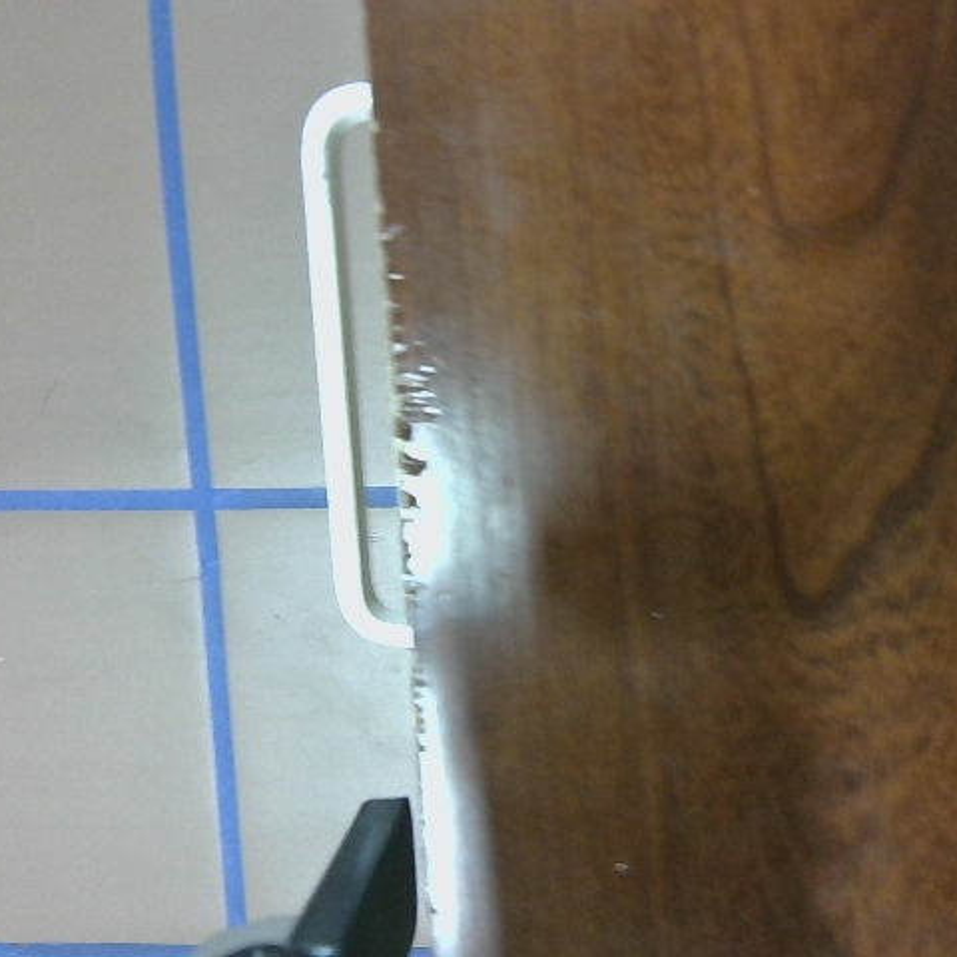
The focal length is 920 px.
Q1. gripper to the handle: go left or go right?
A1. left

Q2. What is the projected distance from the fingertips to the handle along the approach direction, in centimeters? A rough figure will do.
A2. 13

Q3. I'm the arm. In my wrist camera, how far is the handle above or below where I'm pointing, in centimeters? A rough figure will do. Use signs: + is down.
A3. -15

